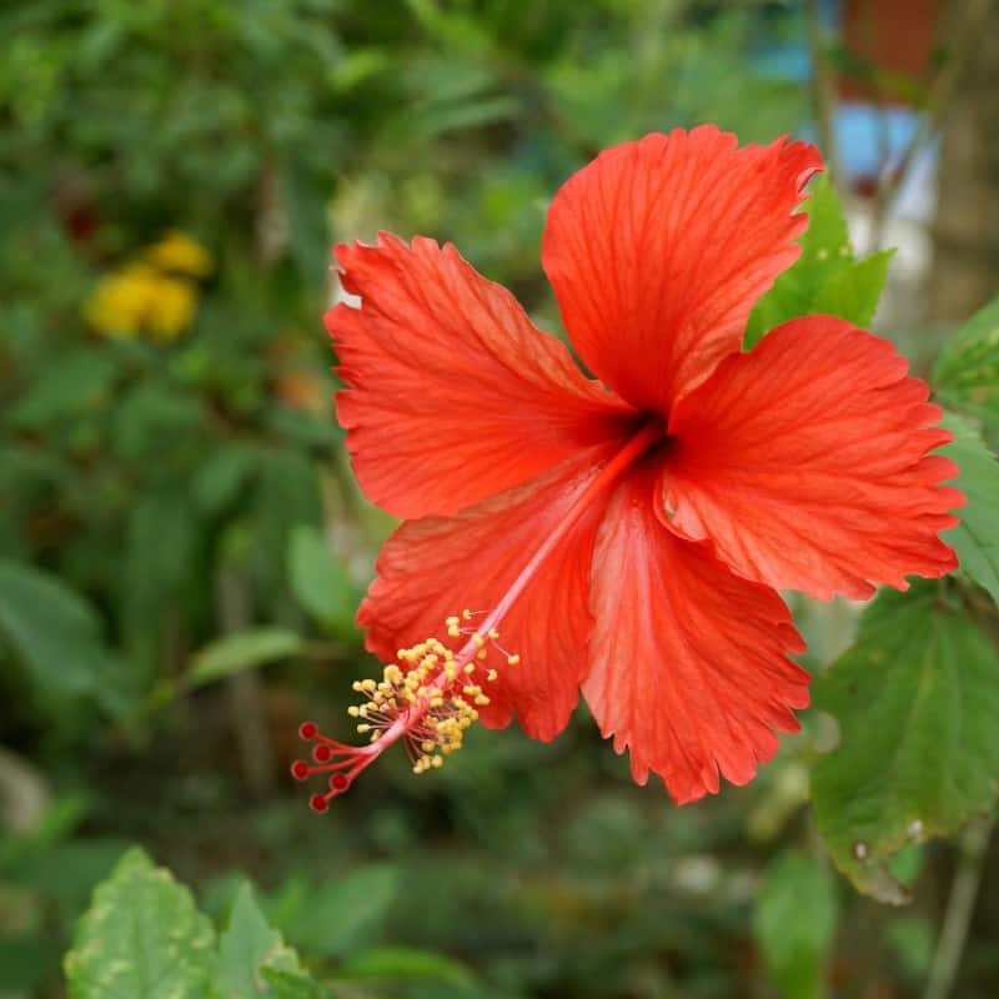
The red hibiscus flower near 624,473 width? [millimeters] Number only.
=> 105
With the gripper opened to 20 mm, will the hibiscus petal near 684,654 fit between the fingers? True or false?
=> False.
Find the distance between the flower center and the camera. [millimeters] Number only.
=> 332
Need to know how long the flower center is before moving on. [millimeters] Number only.
=> 83
